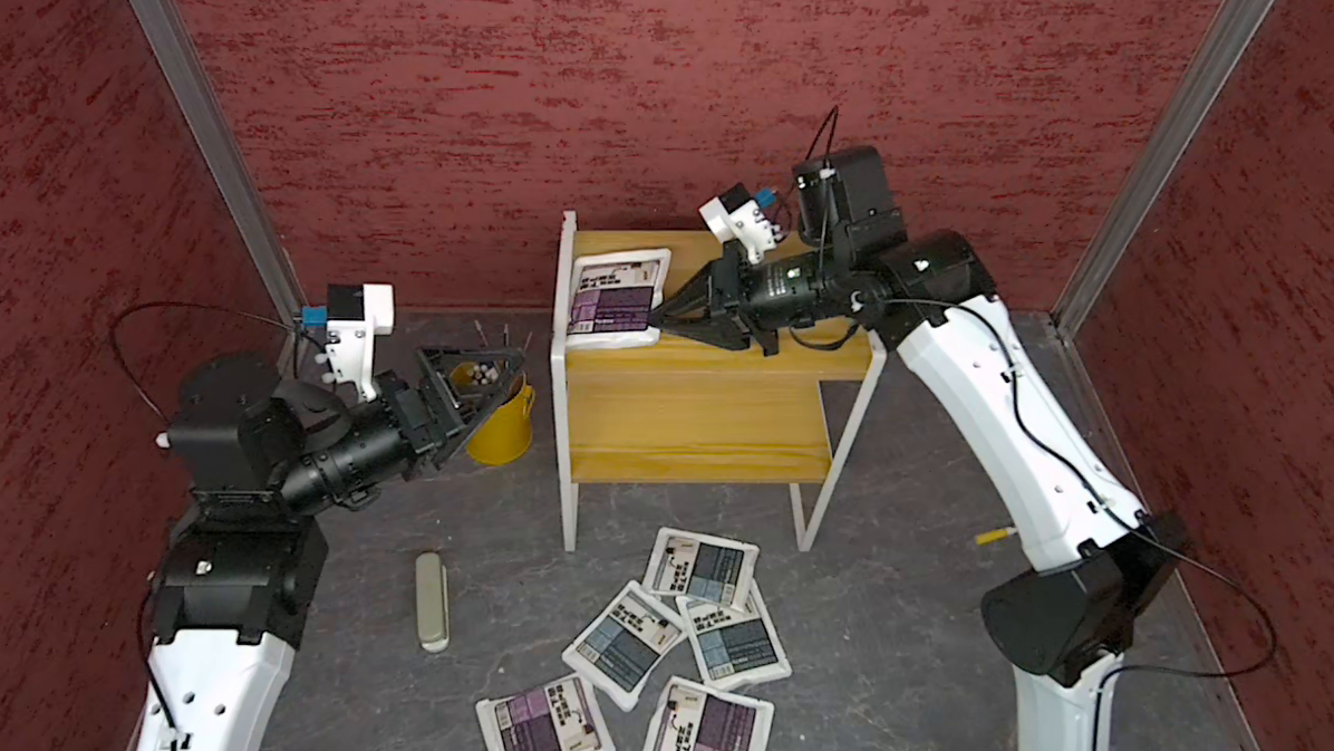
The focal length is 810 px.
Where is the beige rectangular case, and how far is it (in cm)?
(434, 586), 91.2 cm
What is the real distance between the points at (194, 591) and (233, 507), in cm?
5.3
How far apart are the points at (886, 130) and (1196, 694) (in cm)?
74.1
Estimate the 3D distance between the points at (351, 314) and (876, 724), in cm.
67.1
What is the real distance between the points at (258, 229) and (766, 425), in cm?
75.4
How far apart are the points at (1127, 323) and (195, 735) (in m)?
1.20
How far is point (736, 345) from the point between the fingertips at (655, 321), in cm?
8.2
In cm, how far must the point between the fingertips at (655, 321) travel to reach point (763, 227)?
12.7
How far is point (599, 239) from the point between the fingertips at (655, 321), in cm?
16.4
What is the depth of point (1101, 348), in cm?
120.3
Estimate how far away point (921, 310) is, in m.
0.54
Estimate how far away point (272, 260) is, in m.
1.17
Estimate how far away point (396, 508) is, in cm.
101.7
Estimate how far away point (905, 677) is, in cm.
88.8
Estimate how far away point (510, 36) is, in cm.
92.8
